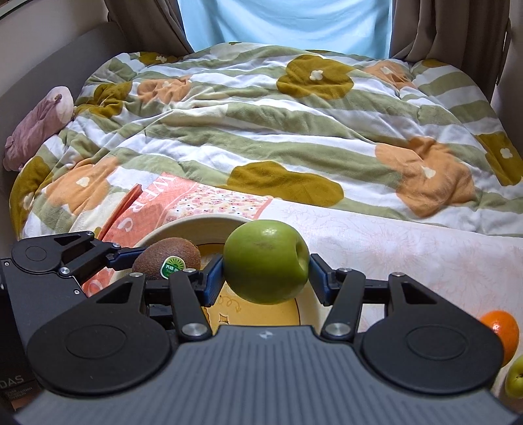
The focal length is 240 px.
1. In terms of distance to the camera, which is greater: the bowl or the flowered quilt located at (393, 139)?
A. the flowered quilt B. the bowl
A
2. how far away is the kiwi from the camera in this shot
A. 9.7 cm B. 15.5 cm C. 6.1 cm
B
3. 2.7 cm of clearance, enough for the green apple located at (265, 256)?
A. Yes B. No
B
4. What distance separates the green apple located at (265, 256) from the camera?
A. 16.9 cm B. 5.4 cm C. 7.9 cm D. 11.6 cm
D
